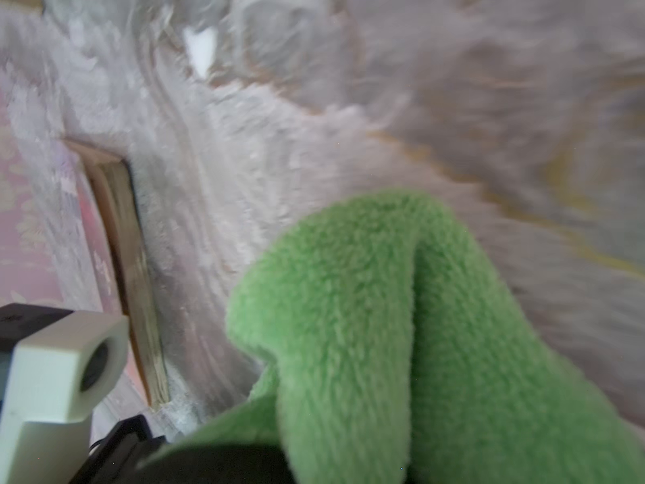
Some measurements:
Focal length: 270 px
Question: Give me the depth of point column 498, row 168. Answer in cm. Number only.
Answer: 6.4

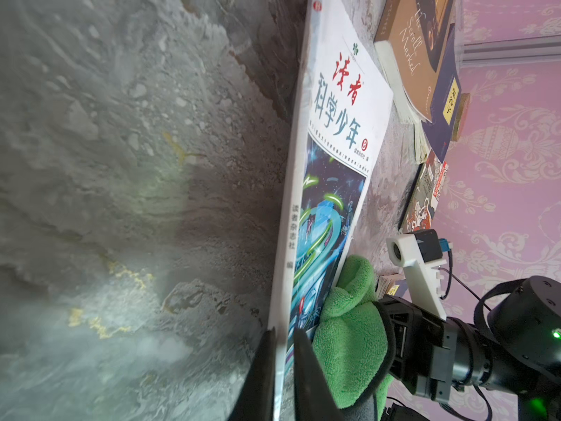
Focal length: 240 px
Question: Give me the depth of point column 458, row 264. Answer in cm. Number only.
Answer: 62.0

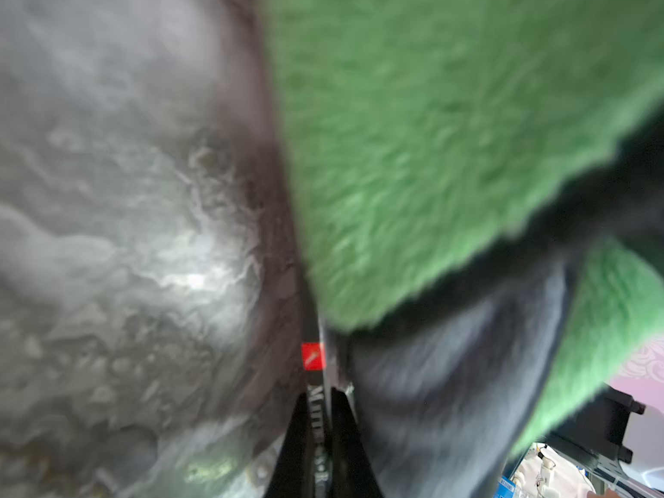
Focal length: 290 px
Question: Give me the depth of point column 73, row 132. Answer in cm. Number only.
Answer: 3.8

